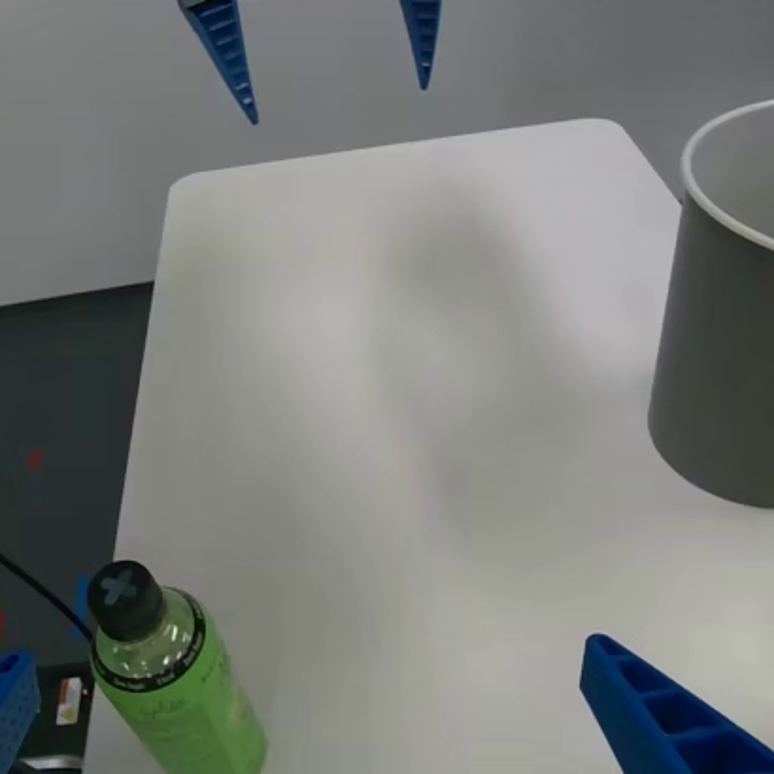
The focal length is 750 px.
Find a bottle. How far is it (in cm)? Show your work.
Location: (161, 663)
Opposite edges: (125, 717), (221, 641)
Apparent size = √((221 - 125)² + (717 - 641)²) = 122 px
Actual size ≈ 5.7 cm
Depth = focal length · actual size / apparent size = 750 · 5.7 / 122 = 35.0 cm
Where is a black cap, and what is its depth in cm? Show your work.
Location: (123, 601)
Opposite edges: (104, 566), (146, 636)
Apparent size = √((146 - 104)² + (636 - 566)²) = 82 px
Actual size ≈ 3.6 cm
Depth = focal length · actual size / apparent size = 750 · 3.6 / 82 = 32.9 cm
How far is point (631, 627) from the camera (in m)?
0.50
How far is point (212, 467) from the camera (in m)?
0.64
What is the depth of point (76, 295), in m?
2.09
